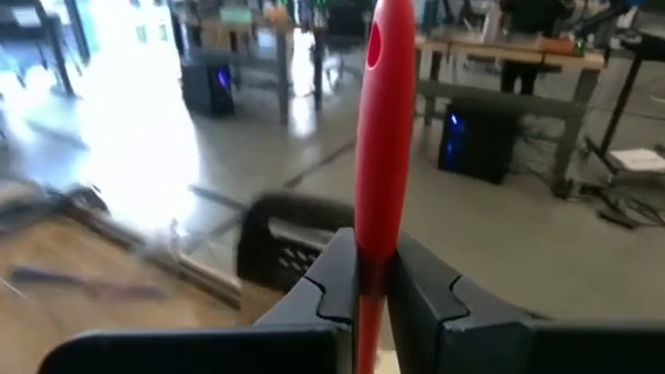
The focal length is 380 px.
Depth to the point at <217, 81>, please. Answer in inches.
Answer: 135.2
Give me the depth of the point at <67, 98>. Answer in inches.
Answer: 151.7
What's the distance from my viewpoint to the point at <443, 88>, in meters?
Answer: 2.743
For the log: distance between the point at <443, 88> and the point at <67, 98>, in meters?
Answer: 3.639
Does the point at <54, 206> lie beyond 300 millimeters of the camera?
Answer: yes
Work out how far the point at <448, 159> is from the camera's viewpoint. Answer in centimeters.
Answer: 272.5
